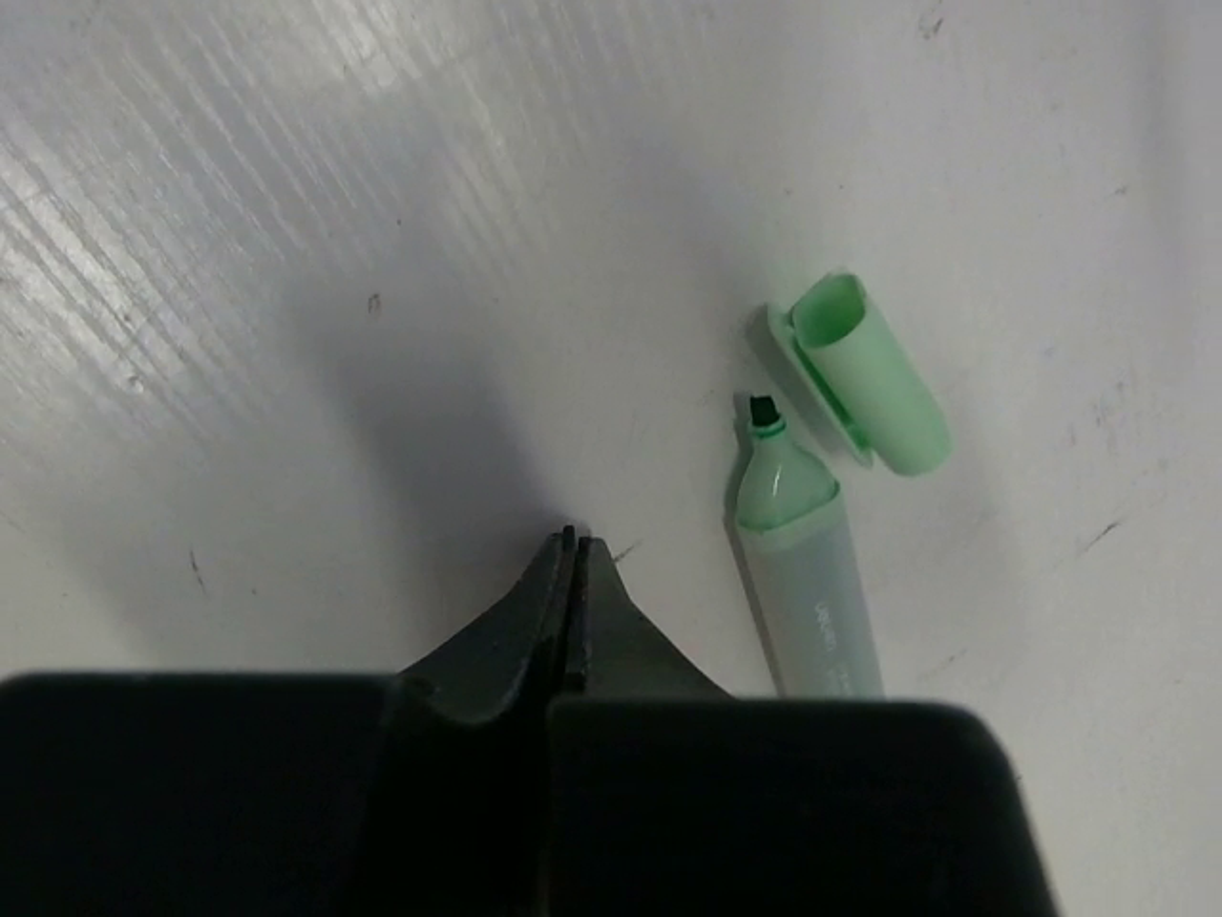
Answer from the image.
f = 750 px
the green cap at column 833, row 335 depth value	13.5 centimetres
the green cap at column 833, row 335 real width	1.8 centimetres
